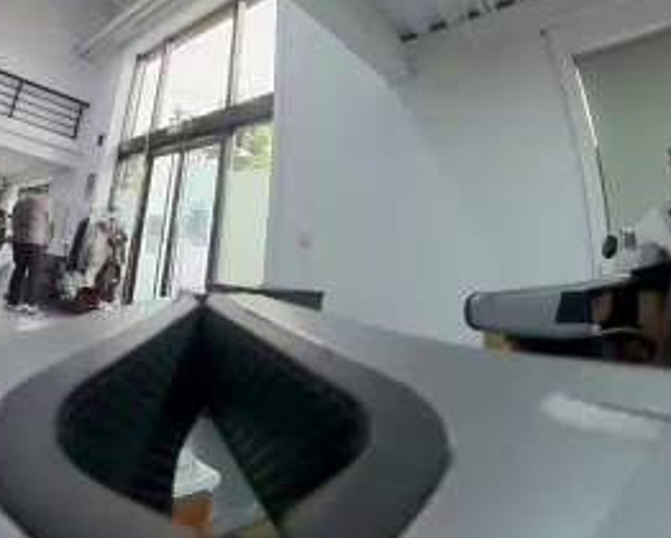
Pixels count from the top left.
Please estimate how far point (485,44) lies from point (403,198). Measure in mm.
1250 mm
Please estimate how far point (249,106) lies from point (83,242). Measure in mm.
3103 mm
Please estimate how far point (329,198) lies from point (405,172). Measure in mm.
651 mm
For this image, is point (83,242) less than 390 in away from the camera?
yes
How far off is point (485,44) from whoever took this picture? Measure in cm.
251.1 cm
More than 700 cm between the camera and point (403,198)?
no
